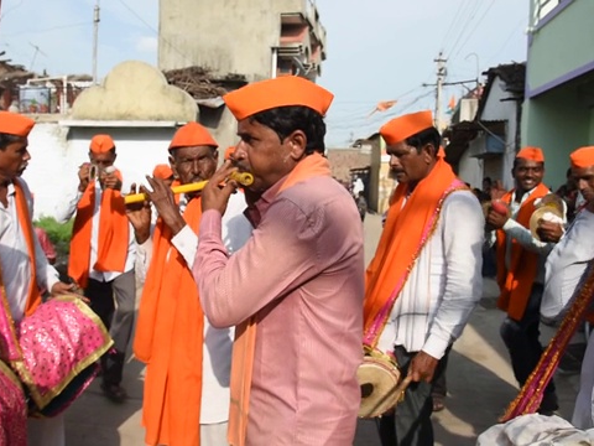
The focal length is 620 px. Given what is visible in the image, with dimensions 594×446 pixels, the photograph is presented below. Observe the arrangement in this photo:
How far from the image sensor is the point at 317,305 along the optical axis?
1827mm

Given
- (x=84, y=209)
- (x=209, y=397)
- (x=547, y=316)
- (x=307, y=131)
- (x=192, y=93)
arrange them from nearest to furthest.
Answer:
(x=307, y=131)
(x=547, y=316)
(x=209, y=397)
(x=84, y=209)
(x=192, y=93)

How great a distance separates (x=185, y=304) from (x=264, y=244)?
1259 millimetres

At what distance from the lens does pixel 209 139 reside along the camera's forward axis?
3367 millimetres

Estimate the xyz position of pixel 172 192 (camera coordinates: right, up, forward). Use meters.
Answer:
(-0.52, 0.13, 2.56)

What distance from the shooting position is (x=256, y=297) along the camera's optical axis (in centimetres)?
173

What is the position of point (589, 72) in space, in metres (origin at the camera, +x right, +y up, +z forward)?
(4.39, 2.26, 9.60)

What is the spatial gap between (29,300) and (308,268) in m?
2.02

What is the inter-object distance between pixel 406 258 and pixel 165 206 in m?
1.30

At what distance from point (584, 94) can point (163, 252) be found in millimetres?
10501

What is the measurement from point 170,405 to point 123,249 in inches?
94.7

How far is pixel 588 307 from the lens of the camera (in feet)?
6.93

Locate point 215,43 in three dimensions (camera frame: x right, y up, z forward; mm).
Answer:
(-3535, 7791, 26801)

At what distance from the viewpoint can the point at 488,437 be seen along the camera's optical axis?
1.77 m

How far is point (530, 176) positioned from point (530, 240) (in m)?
1.20

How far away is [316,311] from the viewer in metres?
1.83

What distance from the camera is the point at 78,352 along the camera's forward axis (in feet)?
9.38

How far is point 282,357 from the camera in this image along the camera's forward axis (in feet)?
6.06

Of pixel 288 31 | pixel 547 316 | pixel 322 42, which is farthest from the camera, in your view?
pixel 322 42

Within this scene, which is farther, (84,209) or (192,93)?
(192,93)

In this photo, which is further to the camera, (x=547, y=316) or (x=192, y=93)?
(x=192, y=93)

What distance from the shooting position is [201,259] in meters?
1.88

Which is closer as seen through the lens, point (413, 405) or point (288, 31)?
point (413, 405)
